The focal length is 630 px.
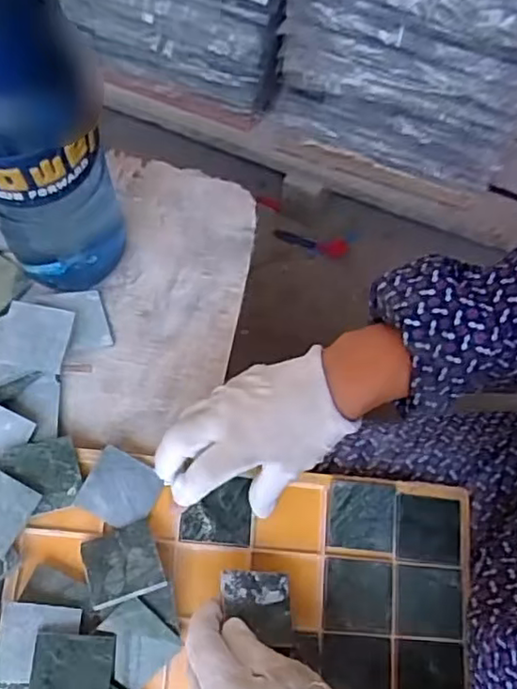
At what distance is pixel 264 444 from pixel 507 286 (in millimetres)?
173

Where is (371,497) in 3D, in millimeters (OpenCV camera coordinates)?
(83, 115, 447)

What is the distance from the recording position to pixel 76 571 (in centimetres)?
39.1

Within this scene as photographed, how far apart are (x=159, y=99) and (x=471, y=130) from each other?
0.486 meters

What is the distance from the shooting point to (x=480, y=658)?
12.37 inches

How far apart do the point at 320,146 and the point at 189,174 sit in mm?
567

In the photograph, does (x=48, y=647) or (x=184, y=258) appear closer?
(x=48, y=647)

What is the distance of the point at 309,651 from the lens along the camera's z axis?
39.5 cm

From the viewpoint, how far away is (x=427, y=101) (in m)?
0.956

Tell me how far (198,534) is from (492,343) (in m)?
0.222

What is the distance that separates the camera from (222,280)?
0.514 meters

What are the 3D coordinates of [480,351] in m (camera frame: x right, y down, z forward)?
(0.129, 0.009, 0.378)

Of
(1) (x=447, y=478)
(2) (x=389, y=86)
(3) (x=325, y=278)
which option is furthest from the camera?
(3) (x=325, y=278)

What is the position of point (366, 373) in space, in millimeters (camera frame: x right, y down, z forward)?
(66, 22, 393)

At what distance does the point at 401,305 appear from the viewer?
0.382 m

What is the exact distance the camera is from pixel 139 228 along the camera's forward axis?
0.531 metres

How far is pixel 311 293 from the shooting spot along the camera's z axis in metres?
1.115

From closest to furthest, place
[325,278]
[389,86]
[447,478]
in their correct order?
[447,478], [389,86], [325,278]

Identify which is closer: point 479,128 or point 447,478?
point 447,478

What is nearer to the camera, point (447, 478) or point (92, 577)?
point (92, 577)

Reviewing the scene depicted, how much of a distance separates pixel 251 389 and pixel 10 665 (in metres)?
0.228

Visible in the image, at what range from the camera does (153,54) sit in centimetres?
106.2

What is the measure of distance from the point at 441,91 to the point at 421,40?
0.236 feet
